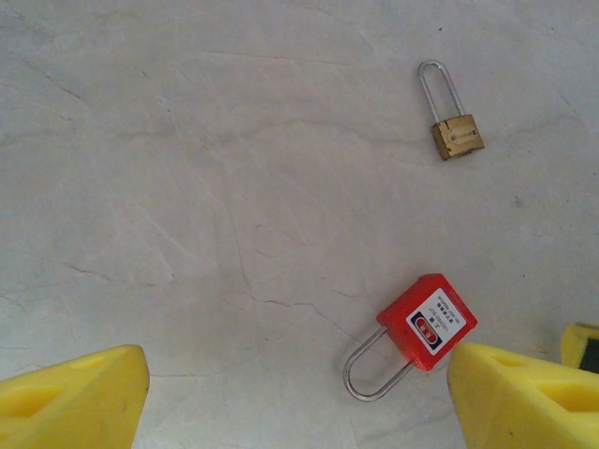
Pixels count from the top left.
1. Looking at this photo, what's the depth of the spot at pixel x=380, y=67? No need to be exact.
10 in.
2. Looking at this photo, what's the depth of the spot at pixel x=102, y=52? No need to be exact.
9 in.
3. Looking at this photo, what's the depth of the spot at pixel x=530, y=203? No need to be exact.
10 in.
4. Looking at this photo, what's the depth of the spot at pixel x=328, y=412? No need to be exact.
8 in.
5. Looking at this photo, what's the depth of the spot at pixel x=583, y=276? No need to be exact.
10 in.
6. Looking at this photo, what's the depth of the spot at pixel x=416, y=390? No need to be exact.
9 in.
